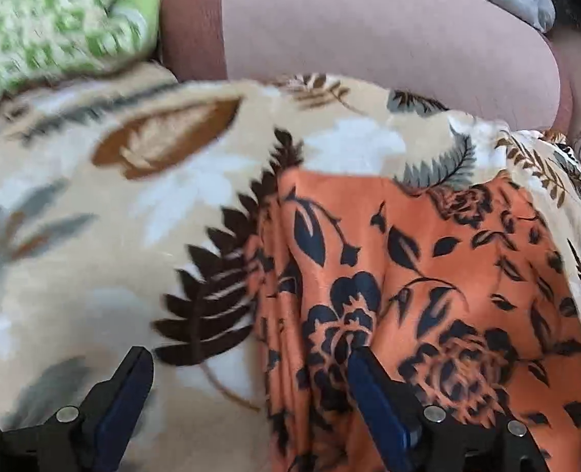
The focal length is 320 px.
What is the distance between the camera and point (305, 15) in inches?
13.72

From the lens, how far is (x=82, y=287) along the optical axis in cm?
17.9

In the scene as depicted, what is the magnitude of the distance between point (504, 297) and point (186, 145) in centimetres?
28.6

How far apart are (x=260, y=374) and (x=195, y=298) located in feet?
0.202

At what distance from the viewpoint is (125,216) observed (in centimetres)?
22.1

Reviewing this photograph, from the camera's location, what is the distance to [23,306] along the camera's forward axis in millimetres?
159

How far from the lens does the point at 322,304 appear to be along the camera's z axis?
0.153 m

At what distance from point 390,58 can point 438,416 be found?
1.470 ft

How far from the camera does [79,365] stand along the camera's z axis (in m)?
0.144

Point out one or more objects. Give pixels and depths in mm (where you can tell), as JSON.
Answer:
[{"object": "pink bolster", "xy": [352, 19], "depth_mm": 353}, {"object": "green-and-white patterned cushion", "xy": [45, 24]}, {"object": "orange garment", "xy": [429, 275], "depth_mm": 170}, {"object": "cream blanket", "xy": [45, 234], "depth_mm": 199}]

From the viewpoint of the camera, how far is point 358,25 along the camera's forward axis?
0.358 m

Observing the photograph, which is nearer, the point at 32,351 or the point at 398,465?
the point at 398,465

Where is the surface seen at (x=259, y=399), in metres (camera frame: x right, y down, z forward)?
(-0.015, 0.086, 0.150)

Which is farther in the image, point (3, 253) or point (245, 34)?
point (245, 34)

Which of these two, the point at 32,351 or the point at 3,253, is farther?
the point at 3,253

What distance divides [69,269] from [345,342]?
19.1 centimetres

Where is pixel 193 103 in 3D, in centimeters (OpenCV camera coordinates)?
(-10.6, -15.5, 32.8)

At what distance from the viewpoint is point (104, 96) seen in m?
0.308
